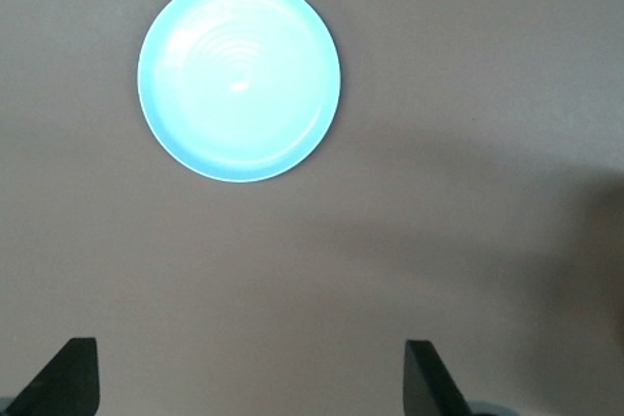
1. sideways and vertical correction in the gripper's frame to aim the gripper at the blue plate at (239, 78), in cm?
3.1 cm left, then 12.1 cm up
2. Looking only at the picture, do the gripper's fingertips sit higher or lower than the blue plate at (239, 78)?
lower
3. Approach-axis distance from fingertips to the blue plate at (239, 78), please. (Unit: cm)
~33.2 cm
